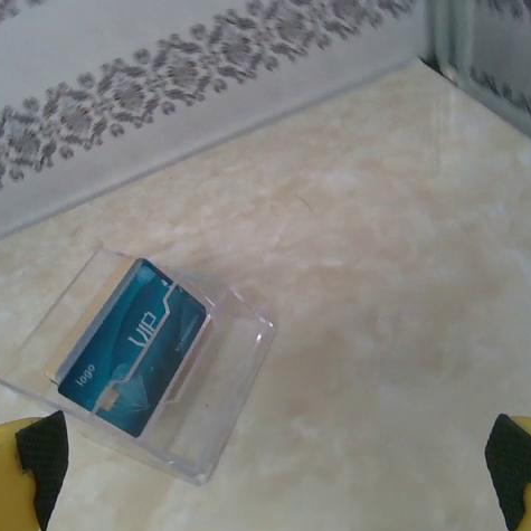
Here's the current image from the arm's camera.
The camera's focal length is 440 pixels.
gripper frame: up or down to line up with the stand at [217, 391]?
down

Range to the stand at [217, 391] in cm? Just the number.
27

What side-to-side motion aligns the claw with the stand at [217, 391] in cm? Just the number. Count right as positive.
-3

